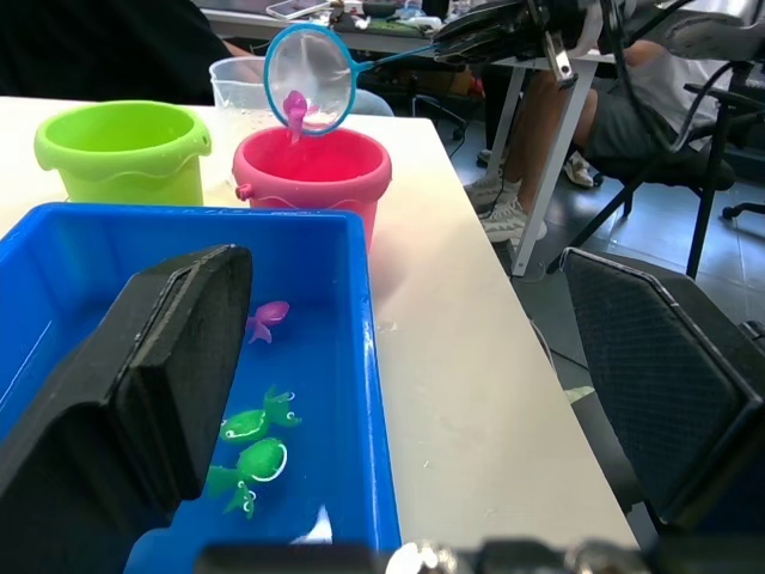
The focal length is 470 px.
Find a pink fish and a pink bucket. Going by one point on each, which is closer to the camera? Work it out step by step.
Pink fish: at (269, 313), depth ≈ 30.2 cm
Pink bucket: at (338, 170), depth ≈ 38.2 cm
Depths: 30.2 < 38.2
Closer: pink fish
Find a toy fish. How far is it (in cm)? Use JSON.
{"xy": [261, 463], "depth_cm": 20.7}
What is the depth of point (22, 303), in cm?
24.6
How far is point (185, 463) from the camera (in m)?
0.067
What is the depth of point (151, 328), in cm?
6.2
